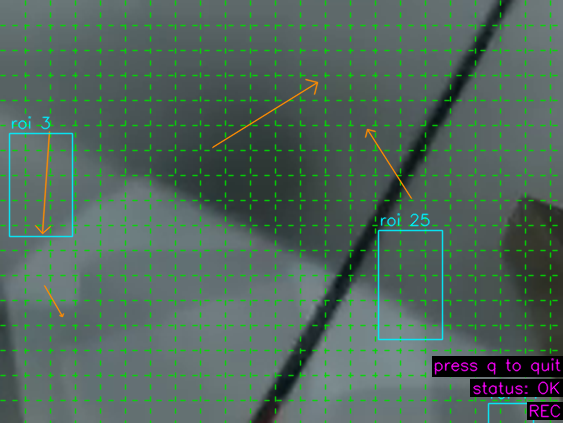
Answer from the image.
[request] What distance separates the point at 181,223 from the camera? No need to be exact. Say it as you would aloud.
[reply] eighteen centimetres
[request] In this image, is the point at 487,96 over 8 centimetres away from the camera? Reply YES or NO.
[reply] YES
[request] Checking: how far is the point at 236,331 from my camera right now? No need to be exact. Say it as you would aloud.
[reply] seventeen centimetres
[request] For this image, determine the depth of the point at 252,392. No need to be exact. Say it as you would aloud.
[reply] sixteen centimetres
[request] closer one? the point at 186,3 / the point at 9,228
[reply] the point at 9,228
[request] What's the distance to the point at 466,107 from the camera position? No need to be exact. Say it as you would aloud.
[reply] twenty centimetres
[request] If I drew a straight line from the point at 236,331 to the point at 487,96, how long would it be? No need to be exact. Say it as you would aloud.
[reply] eight centimetres
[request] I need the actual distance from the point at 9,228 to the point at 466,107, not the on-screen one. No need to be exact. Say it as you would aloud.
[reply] ten centimetres
